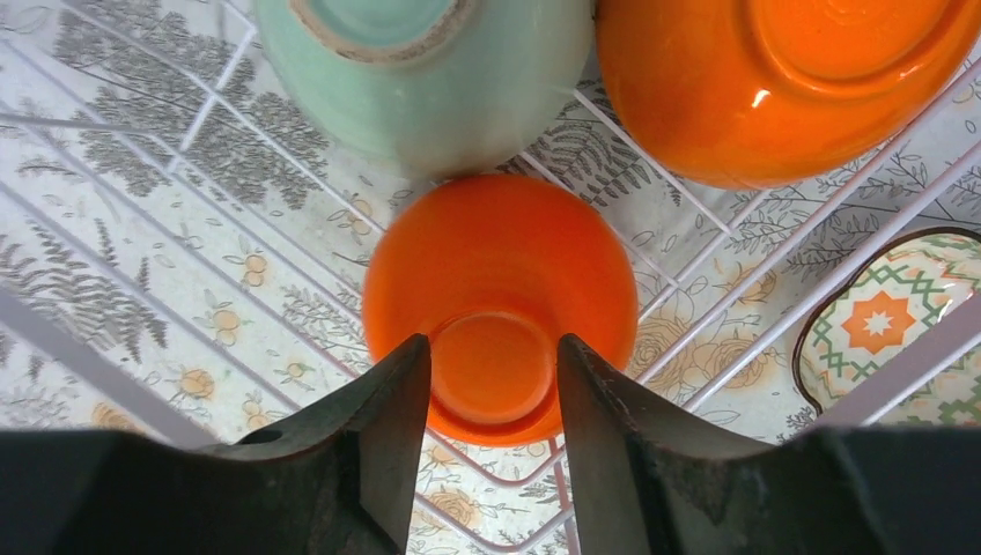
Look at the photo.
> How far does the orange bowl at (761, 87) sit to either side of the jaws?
From here, 7.5 centimeters to the right.
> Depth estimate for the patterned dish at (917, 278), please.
21.3 centimeters from the camera.
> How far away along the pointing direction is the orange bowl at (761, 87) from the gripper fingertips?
The orange bowl at (761, 87) is 4.8 centimeters ahead.
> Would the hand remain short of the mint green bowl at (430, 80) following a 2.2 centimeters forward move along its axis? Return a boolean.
True
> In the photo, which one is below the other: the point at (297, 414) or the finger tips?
In the photo, the point at (297, 414) is below the finger tips.
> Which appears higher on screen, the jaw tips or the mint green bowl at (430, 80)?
In the photo, the mint green bowl at (430, 80) appears higher than the jaw tips.
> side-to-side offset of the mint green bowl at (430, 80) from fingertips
Roughly 1.8 centimeters to the left.
